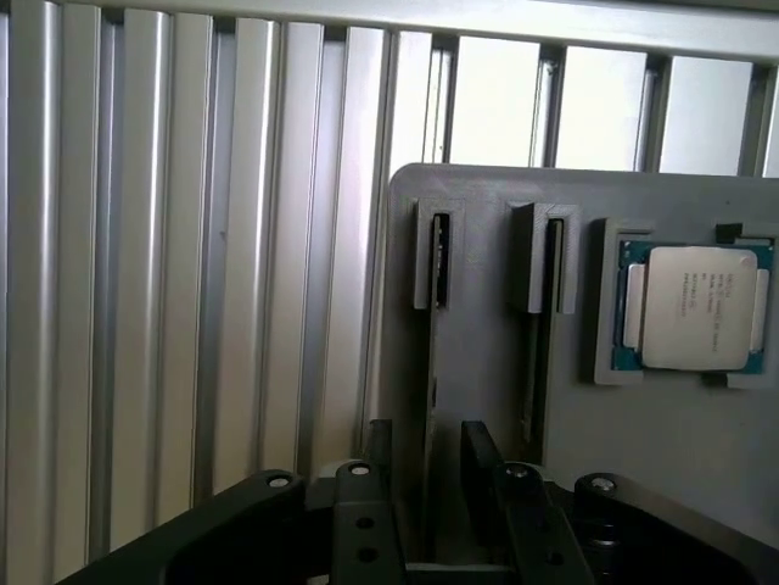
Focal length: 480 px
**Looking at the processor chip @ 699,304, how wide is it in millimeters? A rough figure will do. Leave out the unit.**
37

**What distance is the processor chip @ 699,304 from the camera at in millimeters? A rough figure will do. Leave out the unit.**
160

